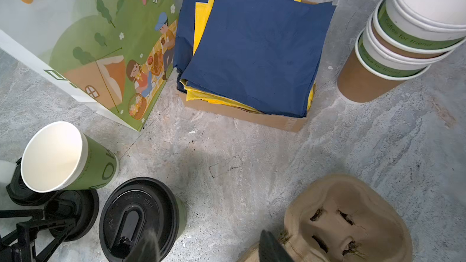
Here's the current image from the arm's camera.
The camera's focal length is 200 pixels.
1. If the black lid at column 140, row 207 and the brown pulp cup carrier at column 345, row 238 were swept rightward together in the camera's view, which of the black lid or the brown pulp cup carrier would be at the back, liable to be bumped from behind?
the black lid
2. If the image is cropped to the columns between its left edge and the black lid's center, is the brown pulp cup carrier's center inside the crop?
no
